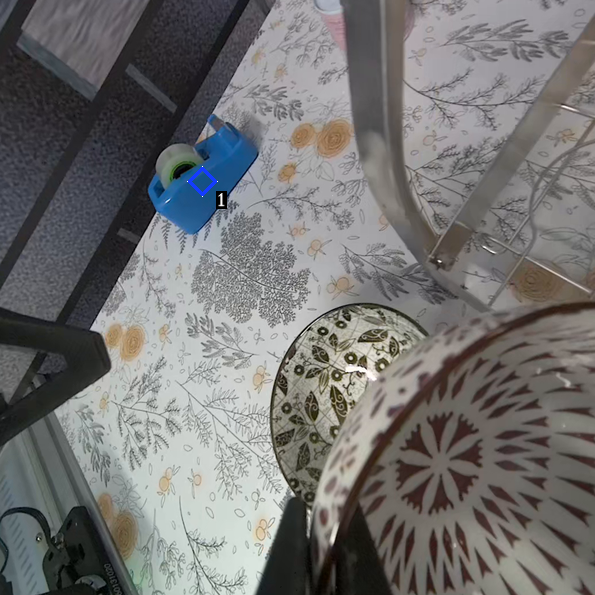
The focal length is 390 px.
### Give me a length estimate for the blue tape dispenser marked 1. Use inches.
Approx. 4.6 inches.

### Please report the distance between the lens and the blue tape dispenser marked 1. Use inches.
Approx. 16.0 inches.

